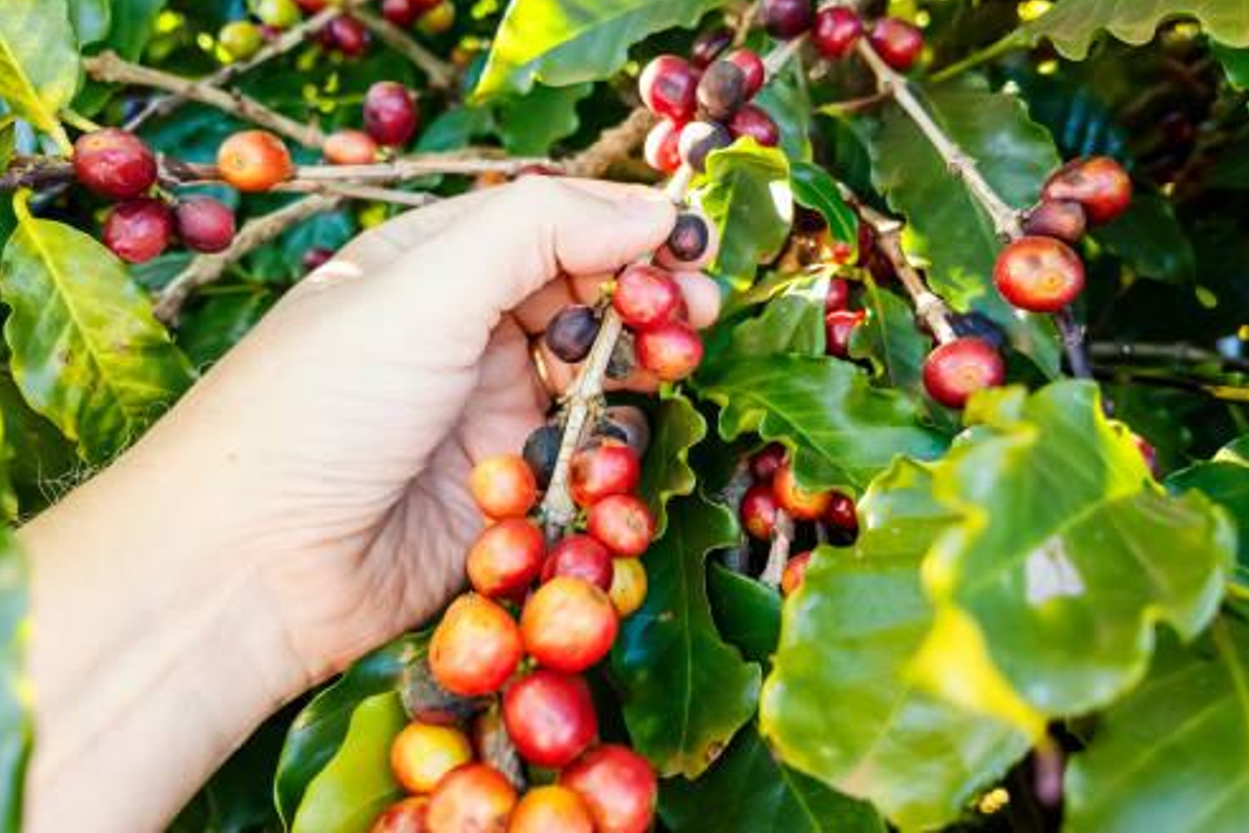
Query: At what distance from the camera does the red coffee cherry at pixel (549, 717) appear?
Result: 265 millimeters.
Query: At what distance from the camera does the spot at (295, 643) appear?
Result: 380 millimeters.
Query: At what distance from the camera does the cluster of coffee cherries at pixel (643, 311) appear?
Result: 325 millimeters.
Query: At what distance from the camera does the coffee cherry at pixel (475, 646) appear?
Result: 270 millimeters.
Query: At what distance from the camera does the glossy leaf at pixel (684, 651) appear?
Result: 317 millimeters.
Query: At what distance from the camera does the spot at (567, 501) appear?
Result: 304 millimeters.
